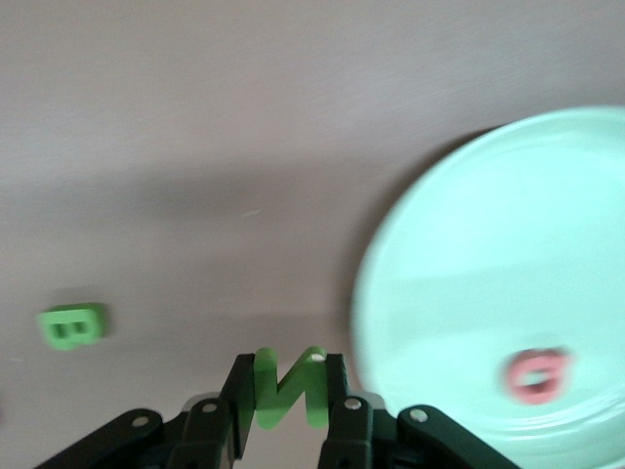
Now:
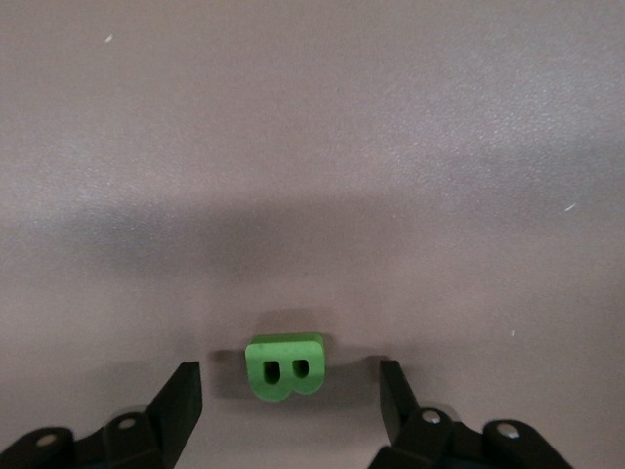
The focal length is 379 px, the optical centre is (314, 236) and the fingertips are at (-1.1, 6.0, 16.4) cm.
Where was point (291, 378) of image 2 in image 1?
[76, 334]
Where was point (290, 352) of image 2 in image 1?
[70, 317]
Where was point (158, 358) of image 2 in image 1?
out of view
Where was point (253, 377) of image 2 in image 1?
[47, 335]
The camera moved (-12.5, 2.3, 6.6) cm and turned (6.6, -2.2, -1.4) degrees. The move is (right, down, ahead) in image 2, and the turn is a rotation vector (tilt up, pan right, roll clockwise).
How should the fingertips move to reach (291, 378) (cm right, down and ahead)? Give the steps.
Match in image 1: (76, 334)
Lens distortion: small
Without the rotation = (76, 334) rotated by (-6.6, 2.2, 1.4) degrees = (85, 373)
Shift in x = 85 - 291 = -206 px
Pixels from centre = 85 - 314 = -229 px
Depth = (focal length · move right - pixels from centre · move ahead) / shift = (379 · (-12.5) - (-229) · 6.6) / (-206) = (-4737.5 - (-1511.4)) / (-206) = -3226.1 / (-206) = 15.7 cm
Right of the camera = (x - centre x) · depth / focal length = (291 - 314) · 15.7 / 379 = -1.0 cm
Down from the camera = (y - centre y) · depth / focal length = (378 - 236) · 15.7 / 379 = 5.9 cm
Offset = (right, down, depth) - fingertips = (-1.0, 5.9, 15.7) - (-1.1, 6.0, 16.4) = (0.1, -0.1, -0.7) cm
Is that point where the fingertips would close? yes
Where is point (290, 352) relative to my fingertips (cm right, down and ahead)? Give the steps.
Match in image 1: (70, 317)
Lens distortion: small
Without the rotation = (70, 317) rotated by (-6.6, 2.2, 1.4) degrees = (81, 356)
Shift in x = 81 - 290 = -209 px
Pixels from centre = 81 - 314 = -233 px
Depth = (focal length · move right - pixels from centre · move ahead) / shift = (379 · (-12.5) - (-233) · 6.6) / (-209) = (-4737.5 - (-1537.8)) / (-209) = -3199.7 / (-209) = 15.3 cm
Right of the camera = (x - centre x) · depth / focal length = (290 - 314) · 15.3 / 379 = -1.0 cm
Down from the camera = (y - centre y) · depth / focal length = (352 - 236) · 15.3 / 379 = 4.7 cm
Offset = (right, down, depth) - fingertips = (-1.0, 4.7, 15.3) - (-1.1, 6.0, 16.4) = (0.1, -1.3, -1.1) cm
Is that point where the fingertips would close? maybe
